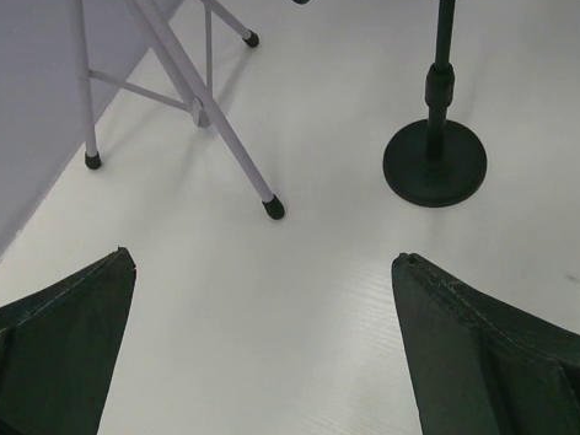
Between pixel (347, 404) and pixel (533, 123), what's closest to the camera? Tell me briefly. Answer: Weighing pixel (347, 404) against pixel (533, 123) for camera distance, the nearer is pixel (347, 404).
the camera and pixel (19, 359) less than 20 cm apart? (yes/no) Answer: Yes
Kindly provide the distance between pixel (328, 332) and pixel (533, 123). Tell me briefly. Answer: The actual distance between pixel (328, 332) and pixel (533, 123) is close to 32.4 cm.
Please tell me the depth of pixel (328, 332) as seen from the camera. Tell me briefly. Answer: From the lens, pixel (328, 332) is about 47.3 cm away.
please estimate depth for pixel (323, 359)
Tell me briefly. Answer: From the lens, pixel (323, 359) is about 46.1 cm away.
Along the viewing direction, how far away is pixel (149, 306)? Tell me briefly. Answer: The z-distance from the camera to pixel (149, 306) is 52.7 cm.
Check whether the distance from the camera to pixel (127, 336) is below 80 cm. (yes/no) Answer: Yes
